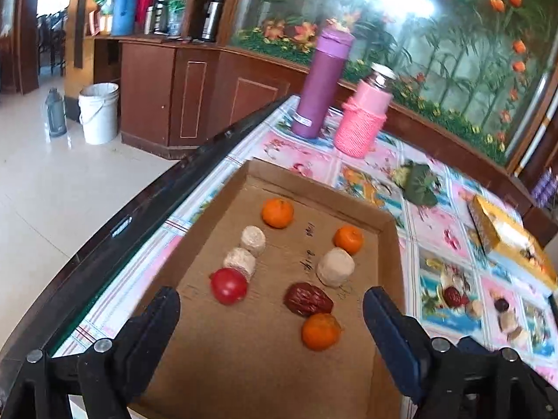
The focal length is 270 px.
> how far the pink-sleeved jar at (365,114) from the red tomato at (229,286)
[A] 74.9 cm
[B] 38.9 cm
[B] 38.9 cm
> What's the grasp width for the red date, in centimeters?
3.0 cm.
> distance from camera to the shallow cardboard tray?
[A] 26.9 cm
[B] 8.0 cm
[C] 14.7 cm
[A] 26.9 cm
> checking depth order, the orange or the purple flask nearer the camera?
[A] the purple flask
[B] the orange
[B] the orange
